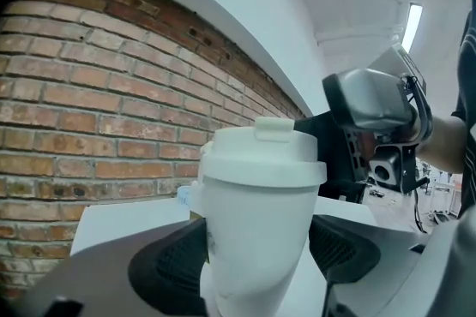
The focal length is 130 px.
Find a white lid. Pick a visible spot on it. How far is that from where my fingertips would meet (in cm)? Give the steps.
Where the fingertips would meet: at (266, 215), depth ≈ 11.0 cm
White lid: at (267, 154), depth ≈ 5.8 cm
Forward = object depth - fingertip depth = 5.8 - 11.0 = -5.2 cm
Right of the fingertips ≈ -0.3 cm
Down from the fingertips ≈ -5.4 cm
Total distance = √(forward² + right² + down²) = √((-5.2)² + (-0.3)² + (-5.4)²) = 7.5 cm
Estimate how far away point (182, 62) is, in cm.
35.4
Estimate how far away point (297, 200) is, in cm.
6.1
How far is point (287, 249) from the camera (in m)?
0.07
